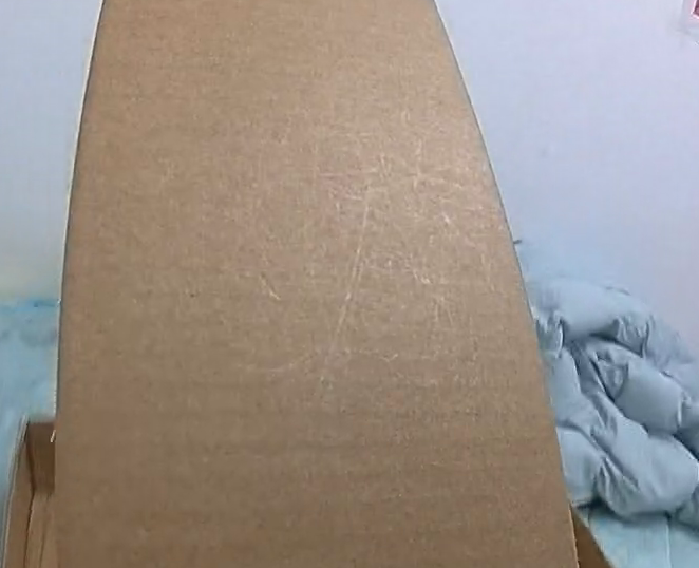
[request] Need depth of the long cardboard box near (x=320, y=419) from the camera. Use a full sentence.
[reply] From the viewpoint of this photo, the long cardboard box near (x=320, y=419) is 0.092 m away.
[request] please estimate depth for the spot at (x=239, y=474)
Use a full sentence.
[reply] From the viewpoint of this photo, the spot at (x=239, y=474) is 0.085 m away.
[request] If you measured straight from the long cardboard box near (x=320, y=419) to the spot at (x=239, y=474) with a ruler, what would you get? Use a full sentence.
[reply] The Euclidean distance from the long cardboard box near (x=320, y=419) to the spot at (x=239, y=474) measures 0.015 m.
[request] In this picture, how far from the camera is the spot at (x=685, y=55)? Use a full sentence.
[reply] The camera depth at the spot at (x=685, y=55) is 1.041 m.
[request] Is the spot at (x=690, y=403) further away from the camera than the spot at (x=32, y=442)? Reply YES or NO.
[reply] YES
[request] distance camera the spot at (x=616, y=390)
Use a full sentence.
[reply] Relative to the camera, the spot at (x=616, y=390) sits at a depth of 0.649 m.
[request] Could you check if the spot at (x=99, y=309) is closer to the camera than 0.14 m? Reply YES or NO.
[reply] YES
